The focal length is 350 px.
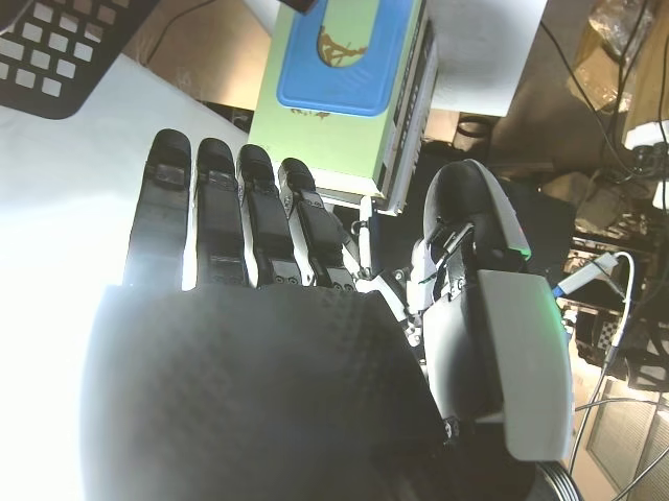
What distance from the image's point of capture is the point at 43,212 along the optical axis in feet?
1.218

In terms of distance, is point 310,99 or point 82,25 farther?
point 310,99

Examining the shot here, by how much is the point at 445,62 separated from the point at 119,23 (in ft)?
1.591

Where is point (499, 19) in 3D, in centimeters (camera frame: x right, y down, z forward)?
(20.0, -33.3, 44.1)

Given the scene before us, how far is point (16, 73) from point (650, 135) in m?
0.974

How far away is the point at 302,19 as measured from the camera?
1.414ft

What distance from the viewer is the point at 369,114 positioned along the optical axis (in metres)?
0.408

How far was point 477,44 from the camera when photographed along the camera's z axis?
511 mm

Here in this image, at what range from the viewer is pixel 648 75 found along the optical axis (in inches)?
28.08

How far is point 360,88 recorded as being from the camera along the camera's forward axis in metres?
0.410

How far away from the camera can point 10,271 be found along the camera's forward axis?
1.169 feet

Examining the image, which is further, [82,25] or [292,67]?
[292,67]

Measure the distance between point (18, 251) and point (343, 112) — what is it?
39.0 centimetres

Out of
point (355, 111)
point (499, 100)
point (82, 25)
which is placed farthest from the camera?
point (499, 100)

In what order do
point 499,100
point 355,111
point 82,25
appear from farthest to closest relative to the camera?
1. point 499,100
2. point 355,111
3. point 82,25

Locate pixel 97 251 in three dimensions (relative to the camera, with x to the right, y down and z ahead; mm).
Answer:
(-313, -31, 435)

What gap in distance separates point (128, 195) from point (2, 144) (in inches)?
5.41

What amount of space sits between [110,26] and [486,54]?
1.649ft

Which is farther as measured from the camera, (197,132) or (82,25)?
(197,132)

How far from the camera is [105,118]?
1.311 ft

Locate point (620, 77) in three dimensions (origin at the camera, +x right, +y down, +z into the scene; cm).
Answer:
(66.9, -48.1, 81.6)

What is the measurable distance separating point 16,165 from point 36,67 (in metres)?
0.107

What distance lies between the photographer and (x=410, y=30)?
407mm
